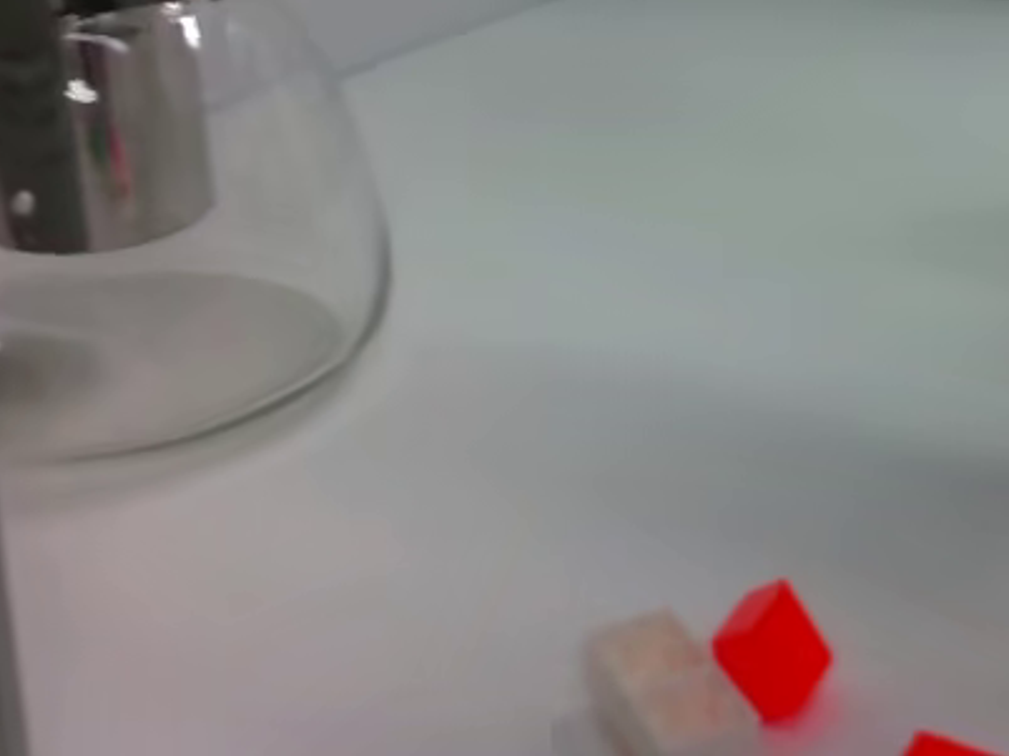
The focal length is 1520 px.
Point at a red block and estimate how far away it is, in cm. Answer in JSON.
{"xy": [774, 649], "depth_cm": 24.7}
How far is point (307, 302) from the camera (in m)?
0.35
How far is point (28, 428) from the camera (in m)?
0.34
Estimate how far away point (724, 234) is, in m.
0.46
